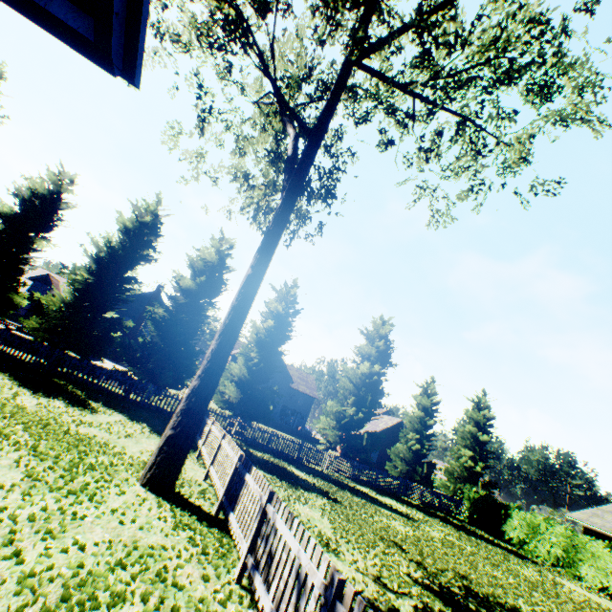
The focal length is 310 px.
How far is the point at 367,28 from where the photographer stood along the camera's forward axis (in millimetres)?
9180

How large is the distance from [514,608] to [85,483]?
1250cm

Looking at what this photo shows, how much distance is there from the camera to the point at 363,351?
27.0 metres

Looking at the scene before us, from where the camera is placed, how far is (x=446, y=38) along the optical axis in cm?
1060

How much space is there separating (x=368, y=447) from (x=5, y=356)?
74.5 feet

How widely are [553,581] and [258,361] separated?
2037cm

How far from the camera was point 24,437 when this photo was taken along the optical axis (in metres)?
7.07

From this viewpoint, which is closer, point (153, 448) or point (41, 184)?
point (153, 448)

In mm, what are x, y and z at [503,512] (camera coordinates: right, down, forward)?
(15840, 16531, 24547)

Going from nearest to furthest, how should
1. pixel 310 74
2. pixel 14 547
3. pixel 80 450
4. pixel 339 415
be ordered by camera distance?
1. pixel 14 547
2. pixel 80 450
3. pixel 310 74
4. pixel 339 415

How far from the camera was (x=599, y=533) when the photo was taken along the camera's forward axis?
2188 cm

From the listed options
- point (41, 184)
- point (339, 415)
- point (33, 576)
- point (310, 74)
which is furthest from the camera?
point (339, 415)

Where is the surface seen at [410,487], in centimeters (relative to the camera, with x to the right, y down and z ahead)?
(903, 1563, 2639)

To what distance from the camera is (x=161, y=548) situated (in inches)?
202

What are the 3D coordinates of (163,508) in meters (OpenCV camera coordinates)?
(-3.08, 4.35, 6.59)

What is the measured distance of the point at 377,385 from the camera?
25.8 metres

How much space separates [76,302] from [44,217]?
16.4ft

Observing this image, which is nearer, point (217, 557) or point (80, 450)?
point (217, 557)

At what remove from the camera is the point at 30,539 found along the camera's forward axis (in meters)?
4.14

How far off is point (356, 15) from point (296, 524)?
14953 millimetres

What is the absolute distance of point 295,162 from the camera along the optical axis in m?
11.0

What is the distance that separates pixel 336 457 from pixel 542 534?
1549 centimetres

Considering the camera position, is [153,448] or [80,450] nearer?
[80,450]
